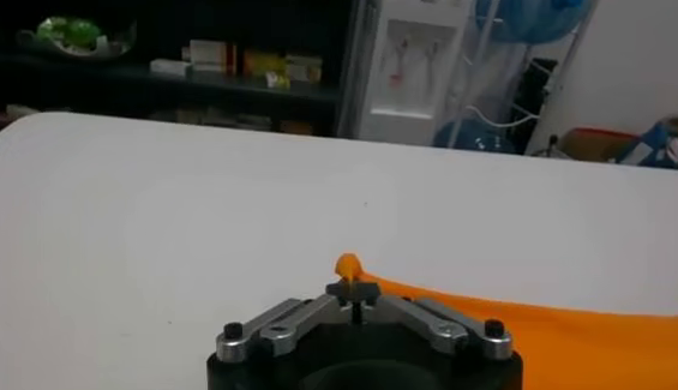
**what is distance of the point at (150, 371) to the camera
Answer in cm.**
~19.4 centimetres

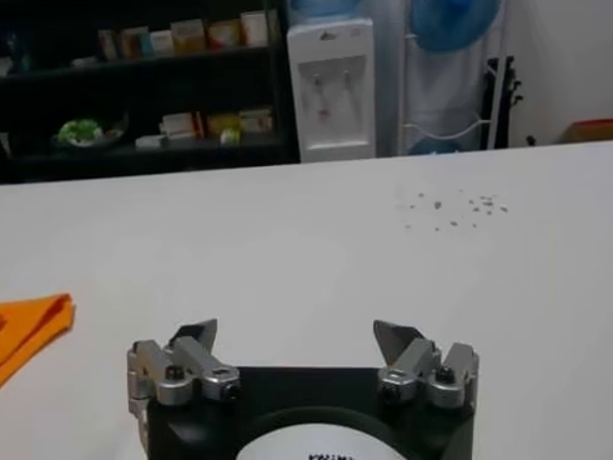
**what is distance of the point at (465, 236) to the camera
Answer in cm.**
~44.4 centimetres

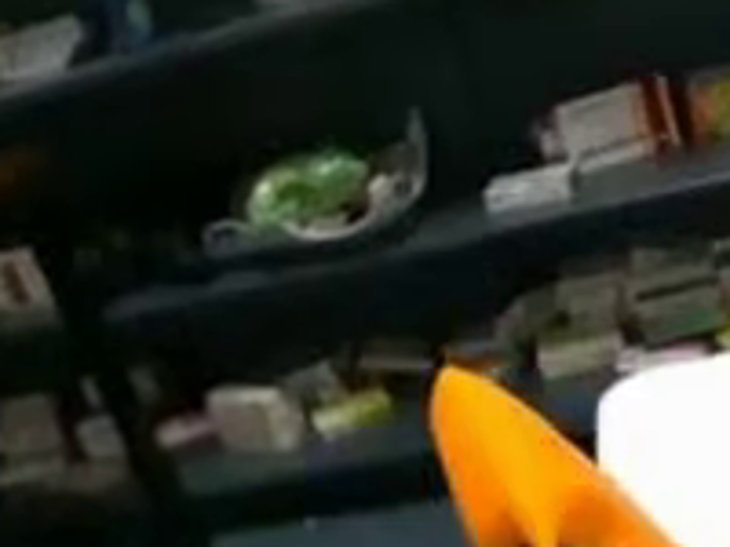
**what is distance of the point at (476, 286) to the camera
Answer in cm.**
~206.5 centimetres

